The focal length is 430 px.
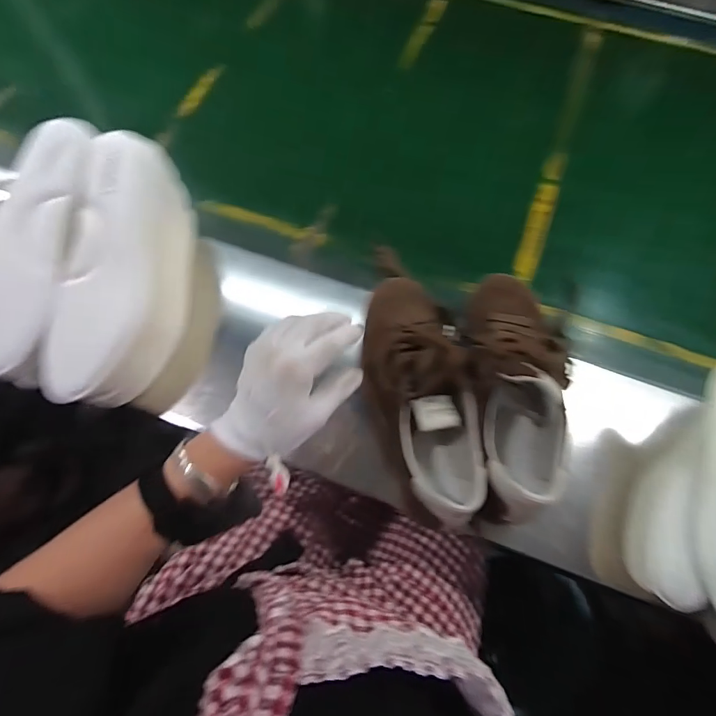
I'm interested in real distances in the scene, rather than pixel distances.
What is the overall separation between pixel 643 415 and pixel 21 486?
1293 mm

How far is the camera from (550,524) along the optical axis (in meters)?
0.447

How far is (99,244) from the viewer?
16.94 inches

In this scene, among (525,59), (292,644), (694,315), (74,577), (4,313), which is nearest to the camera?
(292,644)

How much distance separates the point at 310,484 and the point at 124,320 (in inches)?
11.23

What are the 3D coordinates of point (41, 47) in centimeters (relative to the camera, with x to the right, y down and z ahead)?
(-70.2, -69.0, 94.5)

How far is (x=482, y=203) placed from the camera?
755 mm

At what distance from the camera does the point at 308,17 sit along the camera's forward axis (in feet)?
2.513

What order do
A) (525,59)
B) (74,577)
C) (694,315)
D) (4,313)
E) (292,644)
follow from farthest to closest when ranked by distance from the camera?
(525,59)
(694,315)
(4,313)
(74,577)
(292,644)

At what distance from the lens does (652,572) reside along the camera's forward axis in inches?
15.39

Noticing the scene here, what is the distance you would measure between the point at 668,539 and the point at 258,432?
1.259 feet

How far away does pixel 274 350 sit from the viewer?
1.030 ft

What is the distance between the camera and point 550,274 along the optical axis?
26.78 inches

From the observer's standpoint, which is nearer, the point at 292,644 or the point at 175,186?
the point at 292,644

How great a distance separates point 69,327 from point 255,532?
0.947 feet

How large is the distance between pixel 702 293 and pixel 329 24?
749 millimetres

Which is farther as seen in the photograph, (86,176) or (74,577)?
(86,176)

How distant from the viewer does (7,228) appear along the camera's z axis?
16.80 inches

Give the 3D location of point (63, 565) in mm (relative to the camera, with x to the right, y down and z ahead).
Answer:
(-193, 136, 279)

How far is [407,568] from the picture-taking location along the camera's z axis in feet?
1.628

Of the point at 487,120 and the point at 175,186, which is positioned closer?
the point at 175,186

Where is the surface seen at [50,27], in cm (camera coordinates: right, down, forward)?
(-68.3, -73.4, 94.5)

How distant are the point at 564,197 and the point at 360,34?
1.566 feet
